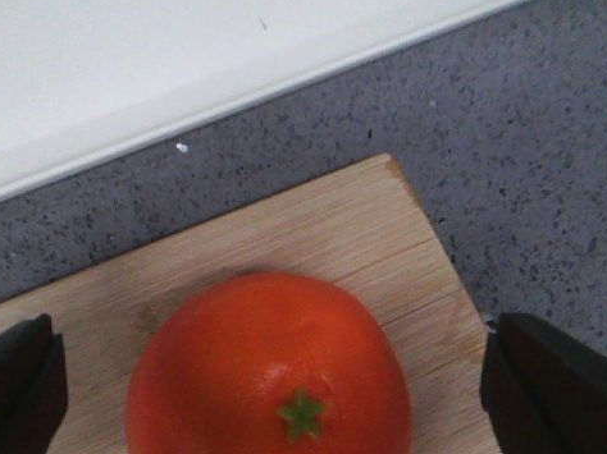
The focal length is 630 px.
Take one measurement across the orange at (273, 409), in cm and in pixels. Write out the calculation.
True size ≈ 7.1 cm
Edges: (127, 409), (410, 409)
Size in pixels = 410 − 127 = 283 px
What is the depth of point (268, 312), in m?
0.154
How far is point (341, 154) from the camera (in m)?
0.229
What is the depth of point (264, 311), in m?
0.154
